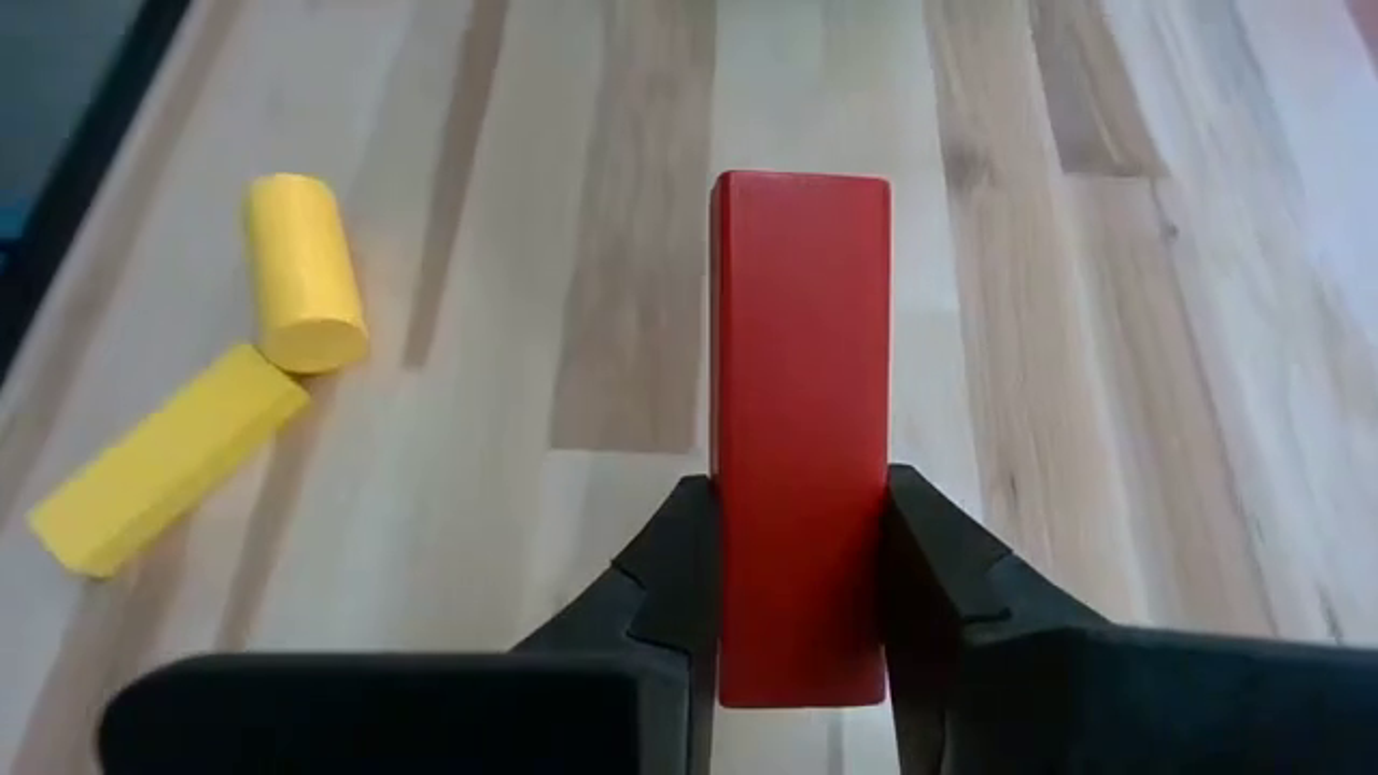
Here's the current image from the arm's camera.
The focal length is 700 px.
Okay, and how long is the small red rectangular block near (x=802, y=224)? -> Roughly 7.5 centimeters
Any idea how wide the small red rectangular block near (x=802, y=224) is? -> Roughly 2.4 centimeters
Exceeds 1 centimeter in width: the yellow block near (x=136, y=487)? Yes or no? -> Yes
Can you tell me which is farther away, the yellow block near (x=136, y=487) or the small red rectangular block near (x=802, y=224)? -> The yellow block
